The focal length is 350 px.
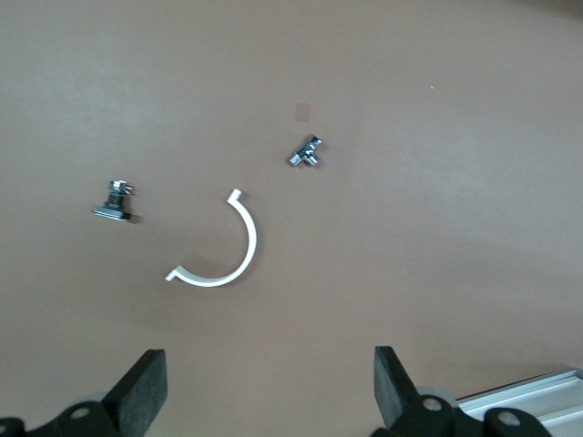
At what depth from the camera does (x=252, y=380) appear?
630mm

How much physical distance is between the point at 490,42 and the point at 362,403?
2.135 ft

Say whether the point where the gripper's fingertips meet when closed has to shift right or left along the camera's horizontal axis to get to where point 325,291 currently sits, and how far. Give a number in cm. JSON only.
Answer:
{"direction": "right", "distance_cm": 6.5}

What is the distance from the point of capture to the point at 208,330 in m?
0.623

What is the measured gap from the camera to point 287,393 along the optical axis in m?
0.630

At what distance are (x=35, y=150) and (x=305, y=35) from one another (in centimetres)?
49.7

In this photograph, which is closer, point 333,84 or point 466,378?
point 333,84

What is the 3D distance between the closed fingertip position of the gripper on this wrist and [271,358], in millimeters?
495

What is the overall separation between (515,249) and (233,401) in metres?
0.560

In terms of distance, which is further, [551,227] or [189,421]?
[189,421]

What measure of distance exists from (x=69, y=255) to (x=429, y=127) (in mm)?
656

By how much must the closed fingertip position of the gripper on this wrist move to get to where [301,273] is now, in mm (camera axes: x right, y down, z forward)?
(22, 26, 446)

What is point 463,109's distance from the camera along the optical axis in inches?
22.75

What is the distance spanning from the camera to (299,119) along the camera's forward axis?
0.585 metres

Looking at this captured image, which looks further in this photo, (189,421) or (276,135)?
(189,421)

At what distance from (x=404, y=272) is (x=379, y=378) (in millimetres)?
487

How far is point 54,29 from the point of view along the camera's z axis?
58.1 centimetres

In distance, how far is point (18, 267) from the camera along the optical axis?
2.034 ft

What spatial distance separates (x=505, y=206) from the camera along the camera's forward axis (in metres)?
0.591

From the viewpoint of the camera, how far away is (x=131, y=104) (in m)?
0.589

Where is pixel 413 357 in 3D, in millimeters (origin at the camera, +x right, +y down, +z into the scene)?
(209, 238, 618)

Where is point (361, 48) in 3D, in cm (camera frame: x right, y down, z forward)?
(10.9, -28.4, 57.2)

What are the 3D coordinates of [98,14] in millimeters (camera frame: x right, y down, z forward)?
(-322, -344, 577)

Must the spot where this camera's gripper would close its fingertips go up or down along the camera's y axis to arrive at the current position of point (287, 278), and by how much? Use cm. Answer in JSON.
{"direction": "down", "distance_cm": 3.4}

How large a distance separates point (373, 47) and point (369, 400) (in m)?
0.605
